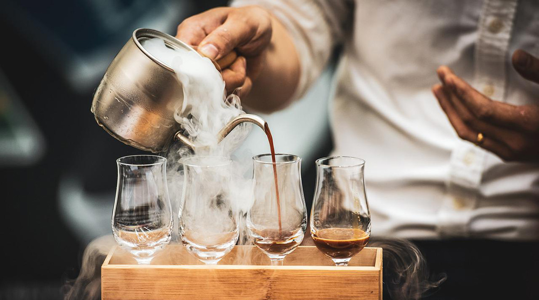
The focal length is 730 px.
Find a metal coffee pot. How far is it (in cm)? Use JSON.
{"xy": [146, 97], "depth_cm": 75.7}
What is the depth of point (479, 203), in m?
1.028
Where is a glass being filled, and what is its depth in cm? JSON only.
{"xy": [277, 205], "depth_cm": 75.8}
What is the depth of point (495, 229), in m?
1.017
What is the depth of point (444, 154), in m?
1.045
